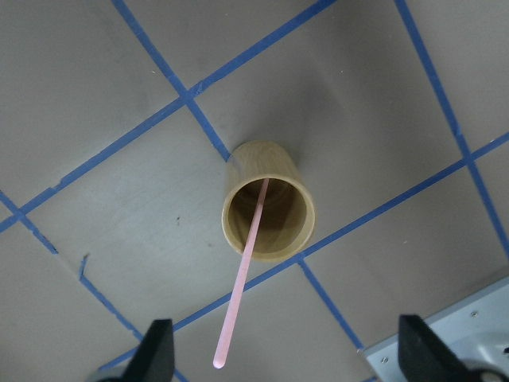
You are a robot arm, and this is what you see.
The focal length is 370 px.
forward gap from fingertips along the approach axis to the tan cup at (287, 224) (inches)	8
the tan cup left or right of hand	right
